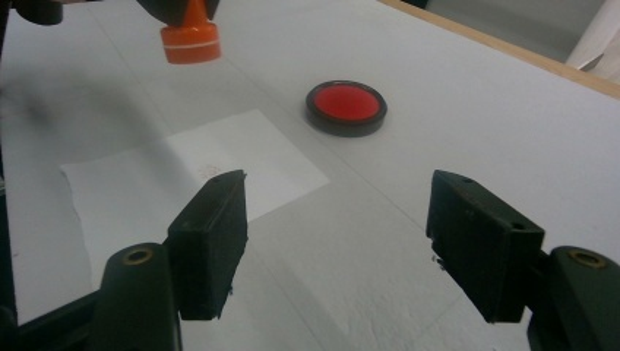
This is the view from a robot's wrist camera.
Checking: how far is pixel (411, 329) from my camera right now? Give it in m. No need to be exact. 0.15 metres.
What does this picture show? A dark two-jawed gripper is over a white surface with a sheet of white paper, a round red object with a black rim, and an orange object held by something dark at the top.
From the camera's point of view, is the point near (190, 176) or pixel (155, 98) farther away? Pixel (155, 98).
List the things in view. Gripper jaws, white paper, round red object with black rim, orange object, white surface
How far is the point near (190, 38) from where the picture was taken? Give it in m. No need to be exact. 0.14 metres.
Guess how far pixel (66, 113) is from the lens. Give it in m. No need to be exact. 0.26 metres.
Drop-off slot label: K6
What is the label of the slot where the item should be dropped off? K6
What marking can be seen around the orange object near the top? It has a thin, pale band around it.
